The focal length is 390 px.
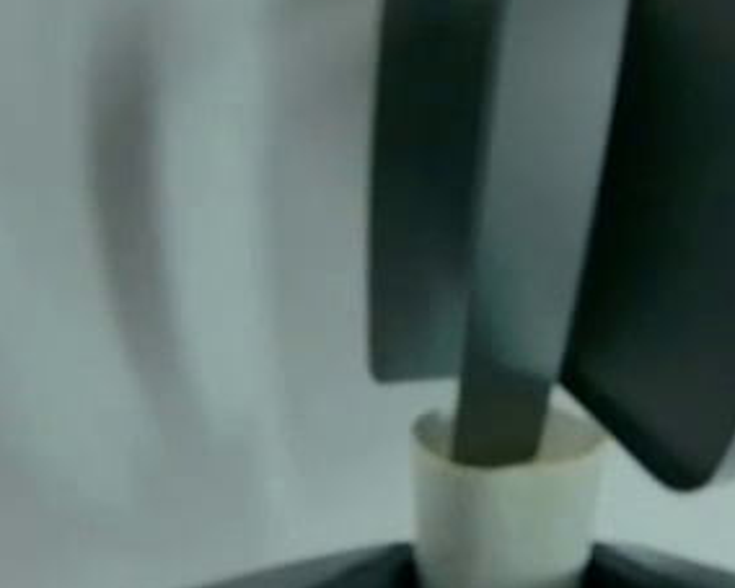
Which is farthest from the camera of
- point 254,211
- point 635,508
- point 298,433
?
point 635,508

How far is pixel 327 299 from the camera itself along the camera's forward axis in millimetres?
154

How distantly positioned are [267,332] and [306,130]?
7.5 cm

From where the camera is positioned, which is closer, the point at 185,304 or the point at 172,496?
the point at 185,304

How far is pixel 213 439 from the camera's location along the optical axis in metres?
0.17

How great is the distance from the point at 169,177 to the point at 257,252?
4.0 cm

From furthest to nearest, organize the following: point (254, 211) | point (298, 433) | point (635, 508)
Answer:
point (635, 508), point (298, 433), point (254, 211)

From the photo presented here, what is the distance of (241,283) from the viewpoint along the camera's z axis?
0.15 meters

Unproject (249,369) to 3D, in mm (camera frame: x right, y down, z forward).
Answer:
(-48, 29, 161)

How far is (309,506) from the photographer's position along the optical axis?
0.603ft

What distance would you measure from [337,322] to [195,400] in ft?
0.23

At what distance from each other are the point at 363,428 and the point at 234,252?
0.09m

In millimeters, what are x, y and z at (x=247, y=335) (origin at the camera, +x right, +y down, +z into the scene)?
(-47, 15, 156)

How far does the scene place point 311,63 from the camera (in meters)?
0.13

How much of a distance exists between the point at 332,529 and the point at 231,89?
20.1cm

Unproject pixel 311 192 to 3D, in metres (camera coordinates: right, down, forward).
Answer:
(-0.020, -0.035, 0.143)

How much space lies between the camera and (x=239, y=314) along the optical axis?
154mm

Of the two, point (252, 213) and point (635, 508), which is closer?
point (252, 213)

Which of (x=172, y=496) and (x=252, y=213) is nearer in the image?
(x=252, y=213)

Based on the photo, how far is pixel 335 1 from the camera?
0.406 ft

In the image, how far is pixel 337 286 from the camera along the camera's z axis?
153 mm

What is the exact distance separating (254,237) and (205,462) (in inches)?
4.08

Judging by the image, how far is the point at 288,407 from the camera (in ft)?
0.55
